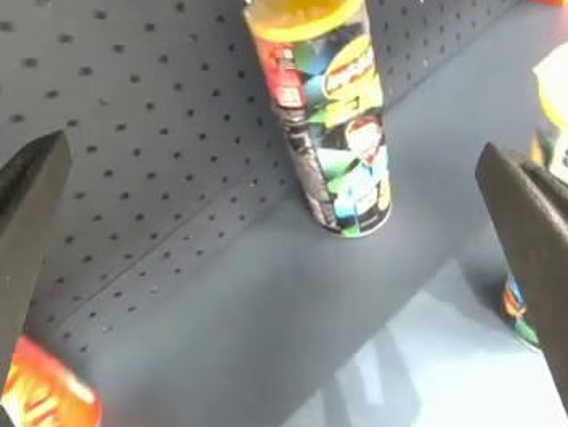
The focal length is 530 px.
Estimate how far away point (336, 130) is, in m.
0.362
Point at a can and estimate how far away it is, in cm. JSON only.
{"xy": [307, 18], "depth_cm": 29.6}
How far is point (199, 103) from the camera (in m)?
0.384
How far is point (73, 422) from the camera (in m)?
0.366
